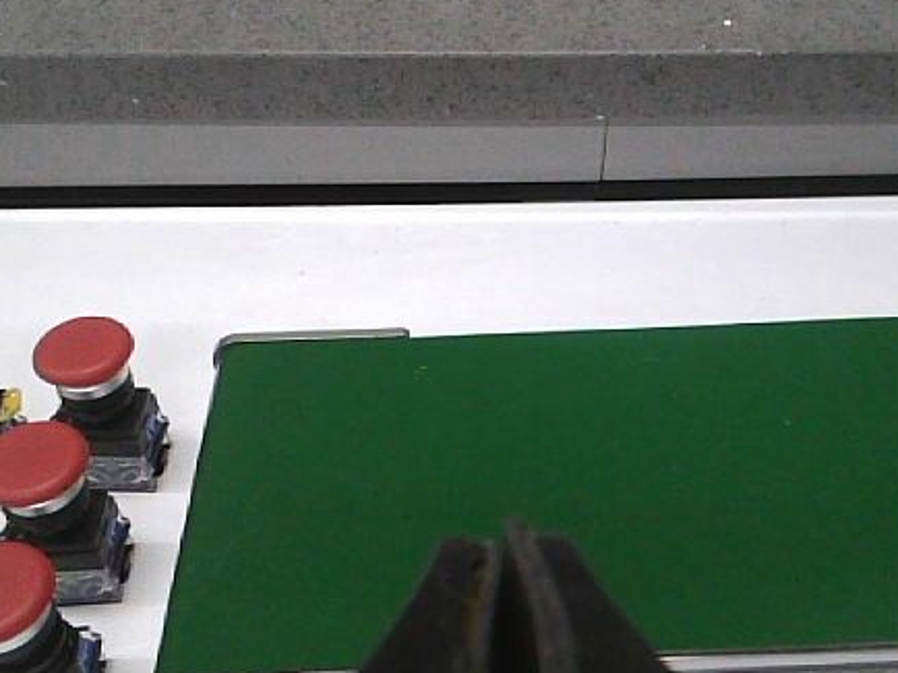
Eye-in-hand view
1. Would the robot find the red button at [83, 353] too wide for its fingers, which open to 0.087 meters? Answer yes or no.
No.
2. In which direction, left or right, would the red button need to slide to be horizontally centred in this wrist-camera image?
Right.
